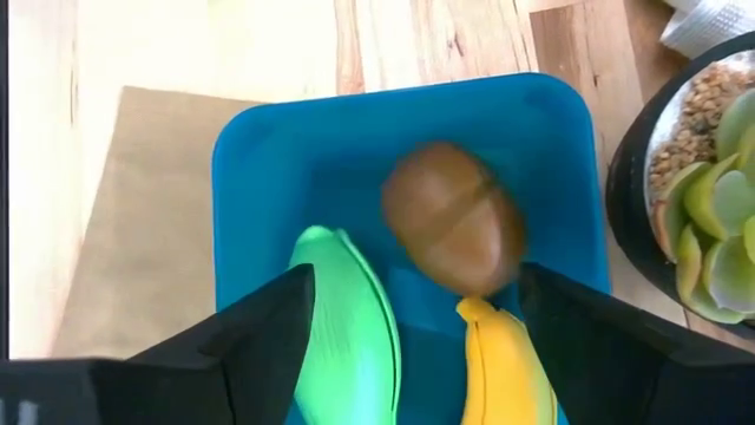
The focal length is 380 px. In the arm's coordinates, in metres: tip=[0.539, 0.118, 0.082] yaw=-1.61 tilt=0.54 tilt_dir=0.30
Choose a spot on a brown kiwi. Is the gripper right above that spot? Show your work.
Brown kiwi: pixel (454, 227)
Going straight down, the gripper lands at: (434, 277)
Gap right in the picture: about 0.009 m
Gap up in the picture: about 0.018 m
Picture right, in the arm's axes = (cos(yaw), sin(yaw)) = (cos(-1.61), sin(-1.61)) = (-0.039, -0.999)
Picture up, in the arm's axes = (-sin(yaw), cos(yaw)) = (0.999, -0.039)
Move = gap right * picture right + gap up * picture up = 0.009 * (-0.039, -0.999) + 0.018 * (0.999, -0.039) = (0.018, -0.010) m
Target = tip + move = (0.539, 0.118) + (0.018, -0.010) = (0.557, 0.108) m
Distance to move = sqrt(0.018^2 + (-0.010)^2) = 0.021 m
Lined up (within 0.02 m)? 0.021 >= 0.02, so no
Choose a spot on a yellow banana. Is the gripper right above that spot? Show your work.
Yellow banana: pixel (507, 366)
Going straight down, the gripper lands at: (434, 277)
Gap right in the picture: about 0.027 m
Gap up in the picture: about -0.035 m
Picture right, in the arm's axes = (cos(yaw), sin(yaw)) = (cos(-1.61), sin(-1.61)) = (-0.039, -0.999)
Picture up, in the arm's axes = (-sin(yaw), cos(yaw)) = (0.999, -0.039)
Move = gap right * picture right + gap up * picture up = 0.027 * (-0.039, -0.999) + (-0.035) * (0.999, -0.039) = (-0.036, -0.026) m
Target = tip + move = (0.539, 0.118) + (-0.036, -0.026) = (0.503, 0.092) m
Distance to move = sqrt((-0.036)^2 + (-0.026)^2) = 0.044 m
Lined up (within 0.02 m)? 0.044 >= 0.02, so no
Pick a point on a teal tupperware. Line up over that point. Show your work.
Teal tupperware: pixel (402, 154)
Going straight down, the gripper lands at: (434, 277)
Gap right in the picture: about -0.013 m
Gap up in the picture: about 0.054 m
Picture right, in the arm's axes = (cos(yaw), sin(yaw)) = (cos(-1.61), sin(-1.61)) = (-0.039, -0.999)
Picture up, in the arm's axes = (-sin(yaw), cos(yaw)) = (0.999, -0.039)
Move = gap right * picture right + gap up * picture up = -0.013 * (-0.039, -0.999) + 0.054 * (0.999, -0.039) = (0.054, 0.011) m
Target = tip + move = (0.539, 0.118) + (0.054, 0.011) = (0.593, 0.129) m
Distance to move = sqrt(0.054^2 + 0.011^2) = 0.055 m
Lined up before moving (within 0.02 m)? 0.055 >= 0.02, so no
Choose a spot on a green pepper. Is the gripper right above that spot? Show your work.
Green pepper: pixel (348, 326)
Going straight down, the gripper lands at: (434, 277)
Gap right in the picture: about -0.032 m
Gap up in the picture: about -0.018 m
Picture right, in the arm's axes = (cos(yaw), sin(yaw)) = (cos(-1.61), sin(-1.61)) = (-0.039, -0.999)
Picture up, in the arm's axes = (-sin(yaw), cos(yaw)) = (0.999, -0.039)
Move = gap right * picture right + gap up * picture up = -0.032 * (-0.039, -0.999) + (-0.018) * (0.999, -0.039) = (-0.017, 0.033) m
Target = tip + move = (0.539, 0.118) + (-0.017, 0.033) = (0.522, 0.151) m
Distance to move = sqrt((-0.017)^2 + 0.033^2) = 0.037 m
Lined up (within 0.02 m)? 0.037 >= 0.02, so no
